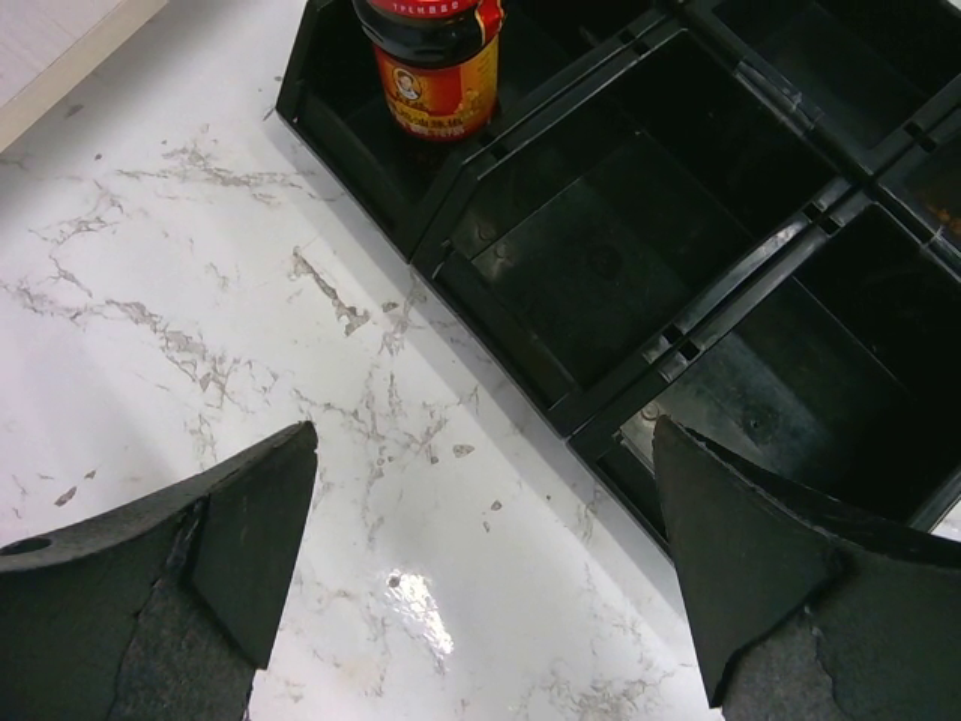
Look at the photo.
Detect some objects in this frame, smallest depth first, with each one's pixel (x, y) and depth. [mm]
1. red sauce jar: [437, 60], 247 mm
2. black plastic bin: [834, 371], 324 mm
3. black plastic bin: [331, 95], 333 mm
4. black plastic bin: [583, 247], 339 mm
5. black plastic bin: [868, 77], 369 mm

